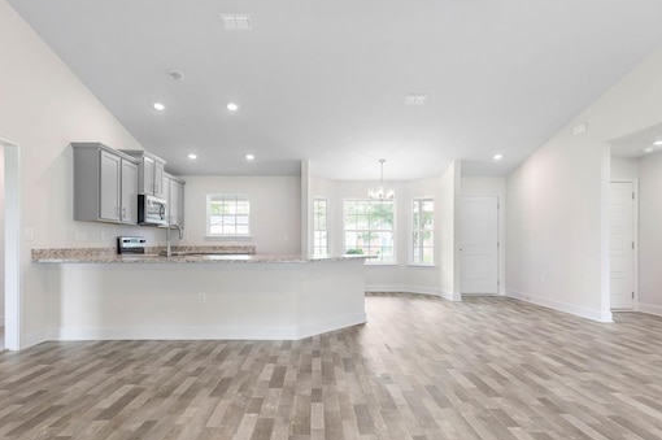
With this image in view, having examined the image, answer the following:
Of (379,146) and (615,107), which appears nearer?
(615,107)

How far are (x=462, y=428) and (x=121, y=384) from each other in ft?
8.56

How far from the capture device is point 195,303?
471 centimetres

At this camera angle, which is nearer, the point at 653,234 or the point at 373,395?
the point at 373,395

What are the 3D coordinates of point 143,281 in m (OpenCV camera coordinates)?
(-2.24, 0.73, 4.69)

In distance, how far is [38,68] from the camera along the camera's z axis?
15.0 ft

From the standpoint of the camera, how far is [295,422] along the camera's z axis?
2.50 meters

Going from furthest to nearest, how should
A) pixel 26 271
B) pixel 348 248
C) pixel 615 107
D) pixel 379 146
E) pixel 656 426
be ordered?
pixel 348 248
pixel 379 146
pixel 615 107
pixel 26 271
pixel 656 426

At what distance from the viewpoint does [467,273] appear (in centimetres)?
882

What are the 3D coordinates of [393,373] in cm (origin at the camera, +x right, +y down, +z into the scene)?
(55, 135, 350)

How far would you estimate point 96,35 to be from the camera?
4.63 metres

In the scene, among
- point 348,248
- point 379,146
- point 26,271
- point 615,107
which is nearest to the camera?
point 26,271

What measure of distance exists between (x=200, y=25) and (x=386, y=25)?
2058mm

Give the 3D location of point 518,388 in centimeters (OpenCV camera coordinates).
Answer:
(148, 134, 316)

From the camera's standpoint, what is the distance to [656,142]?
235 inches

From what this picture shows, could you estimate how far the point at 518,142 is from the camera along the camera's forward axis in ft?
24.1

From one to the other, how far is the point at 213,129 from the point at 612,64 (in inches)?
226

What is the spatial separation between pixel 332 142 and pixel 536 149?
3.85 m

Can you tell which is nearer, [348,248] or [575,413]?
[575,413]

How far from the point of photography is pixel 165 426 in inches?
95.3

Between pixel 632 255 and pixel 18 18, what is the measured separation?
30.4 feet

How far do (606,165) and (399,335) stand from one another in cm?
400

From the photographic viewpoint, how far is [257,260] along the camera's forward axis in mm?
4674
